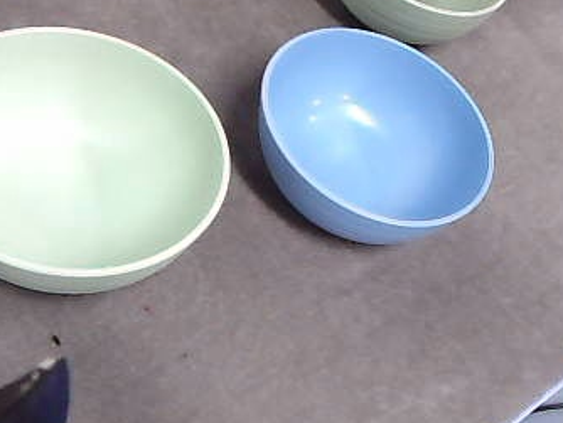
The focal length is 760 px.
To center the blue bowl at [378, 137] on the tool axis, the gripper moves 31 millimeters to the right and 43 millimeters down.
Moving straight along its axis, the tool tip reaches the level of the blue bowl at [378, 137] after 355 millimeters.
